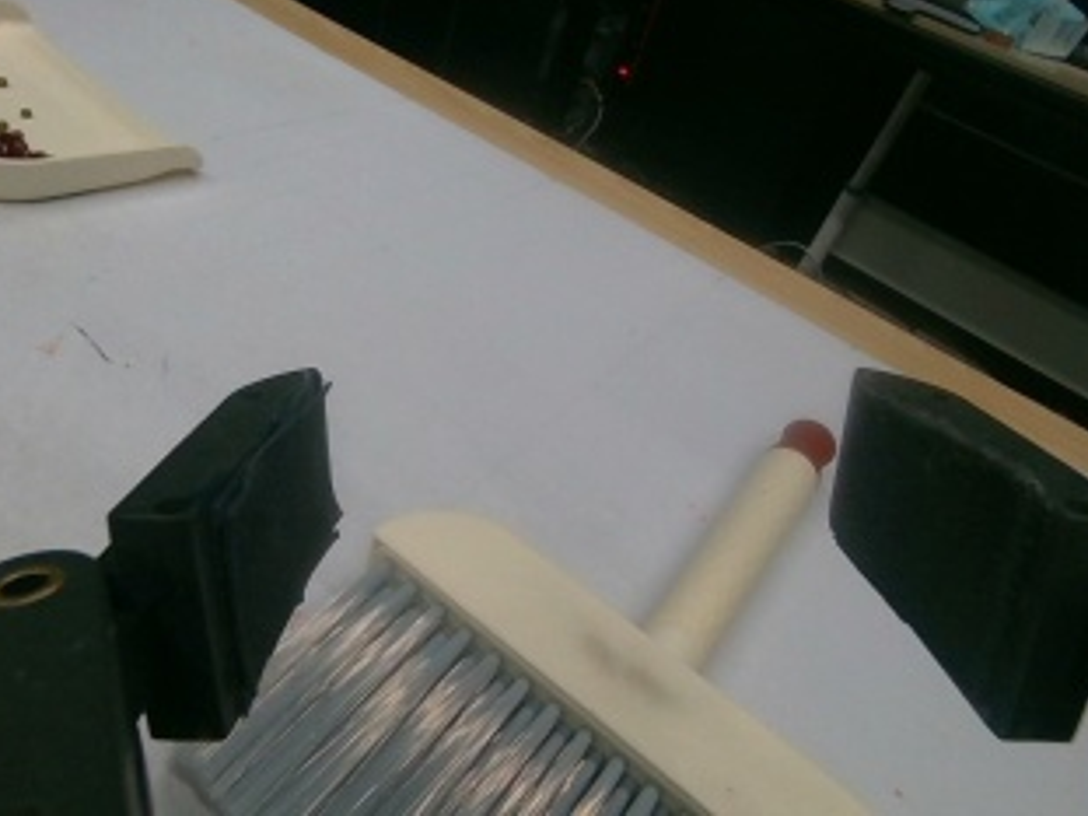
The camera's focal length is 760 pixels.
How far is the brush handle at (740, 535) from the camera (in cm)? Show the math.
Real span ~ 2.0 cm
Endpoints: (719, 521), (772, 556)
Apparent span = sqrt((772 - 719)**2 + (556 - 521)**2) = 64 px
Depth = focal length * real span / apparent span = 760 * 2.0 / 64 = 23.8 cm
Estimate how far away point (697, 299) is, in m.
0.40
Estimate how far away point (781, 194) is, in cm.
167.7
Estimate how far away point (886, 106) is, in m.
1.45
